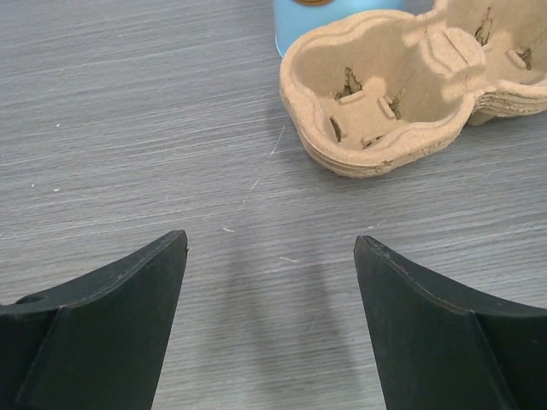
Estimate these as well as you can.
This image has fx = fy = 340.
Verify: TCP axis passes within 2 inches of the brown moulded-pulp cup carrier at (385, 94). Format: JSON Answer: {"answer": false}
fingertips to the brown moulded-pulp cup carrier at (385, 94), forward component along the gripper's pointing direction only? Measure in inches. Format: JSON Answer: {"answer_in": 5.3}
